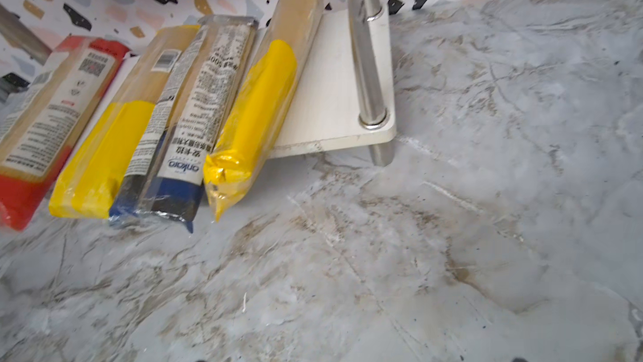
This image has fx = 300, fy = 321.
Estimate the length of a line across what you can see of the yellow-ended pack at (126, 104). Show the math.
Real size ≈ 25.8 cm
Opposite edges: (73, 217), (164, 28)
Size in pixels = sqrt((164 - 73)^2 + (217 - 28)^2) = 210 px
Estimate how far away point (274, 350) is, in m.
0.277
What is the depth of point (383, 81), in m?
0.312
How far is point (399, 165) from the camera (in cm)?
34.0
